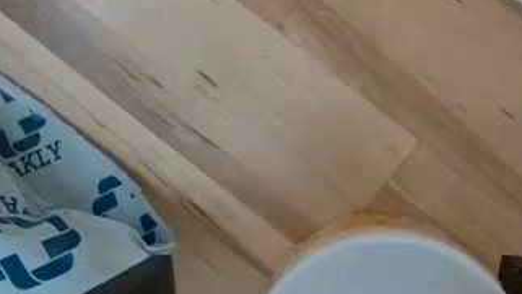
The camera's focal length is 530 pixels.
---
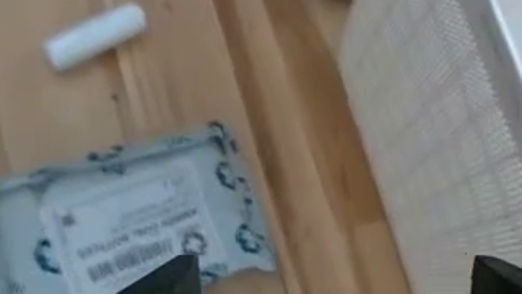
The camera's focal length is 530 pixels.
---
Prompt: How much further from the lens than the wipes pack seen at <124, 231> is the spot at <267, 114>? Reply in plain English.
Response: My estimate is 9.2 centimeters.

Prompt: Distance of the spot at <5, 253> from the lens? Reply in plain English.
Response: Its depth is about 33.3 centimeters.

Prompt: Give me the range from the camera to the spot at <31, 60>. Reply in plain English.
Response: It's 42.1 centimeters away.

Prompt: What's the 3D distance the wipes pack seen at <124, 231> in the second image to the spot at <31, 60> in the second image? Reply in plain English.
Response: It comes to 16.5 centimeters.

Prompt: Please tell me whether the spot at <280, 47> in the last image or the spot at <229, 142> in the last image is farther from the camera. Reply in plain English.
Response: That's the spot at <280, 47> in the last image.

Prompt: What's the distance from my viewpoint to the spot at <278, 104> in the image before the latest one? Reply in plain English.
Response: The spot at <278, 104> in the image before the latest one sits about 14.8 centimeters away.

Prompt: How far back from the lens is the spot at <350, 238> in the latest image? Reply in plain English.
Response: Close to 41.7 centimeters.

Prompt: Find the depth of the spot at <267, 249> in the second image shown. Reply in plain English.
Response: Its depth is about 38.1 centimeters.

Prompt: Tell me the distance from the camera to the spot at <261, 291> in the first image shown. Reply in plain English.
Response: Maybe 14.7 centimeters.

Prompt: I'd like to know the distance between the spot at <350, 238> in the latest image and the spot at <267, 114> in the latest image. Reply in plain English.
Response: Close to 12.1 centimeters.

